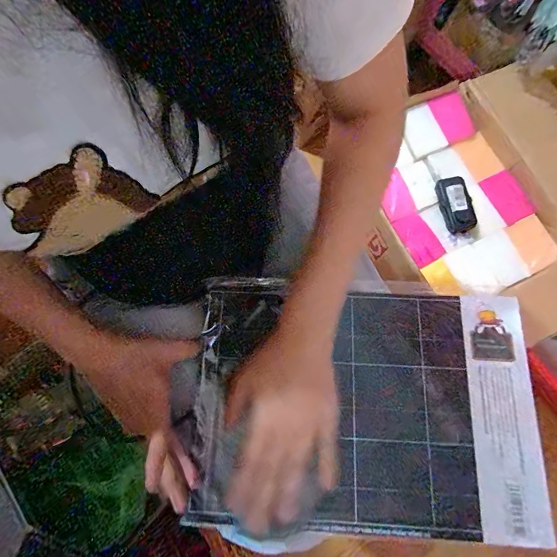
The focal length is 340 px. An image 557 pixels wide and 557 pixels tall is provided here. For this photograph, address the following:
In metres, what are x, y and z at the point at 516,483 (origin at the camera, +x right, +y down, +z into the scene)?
(0.203, 0.175, 0.301)

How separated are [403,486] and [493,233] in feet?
1.741

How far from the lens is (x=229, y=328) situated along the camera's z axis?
0.344m

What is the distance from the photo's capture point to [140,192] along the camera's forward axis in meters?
0.225

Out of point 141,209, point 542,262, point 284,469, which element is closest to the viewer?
point 141,209

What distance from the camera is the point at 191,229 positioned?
1.146 ft

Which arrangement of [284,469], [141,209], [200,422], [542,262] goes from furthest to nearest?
1. [542,262]
2. [200,422]
3. [284,469]
4. [141,209]

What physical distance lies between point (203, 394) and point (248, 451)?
0.233 ft

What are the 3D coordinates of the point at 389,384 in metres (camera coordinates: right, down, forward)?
(0.103, 0.100, 0.326)

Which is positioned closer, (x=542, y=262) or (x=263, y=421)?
(x=263, y=421)

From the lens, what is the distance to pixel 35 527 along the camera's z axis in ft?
1.538

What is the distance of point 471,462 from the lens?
0.307 m

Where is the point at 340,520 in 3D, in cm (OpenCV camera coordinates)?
(5.1, 20.3, 29.3)

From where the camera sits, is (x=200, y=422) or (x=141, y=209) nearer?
(x=141, y=209)

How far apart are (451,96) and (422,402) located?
2.142ft

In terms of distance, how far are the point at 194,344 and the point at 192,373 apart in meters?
0.027

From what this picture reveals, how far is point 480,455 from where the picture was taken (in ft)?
1.010

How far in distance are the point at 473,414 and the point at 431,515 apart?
9.3 cm

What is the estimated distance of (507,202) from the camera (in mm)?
682

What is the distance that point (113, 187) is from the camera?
0.211 meters

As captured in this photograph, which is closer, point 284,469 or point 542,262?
point 284,469

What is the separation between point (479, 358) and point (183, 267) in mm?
300

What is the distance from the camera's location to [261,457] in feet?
0.933
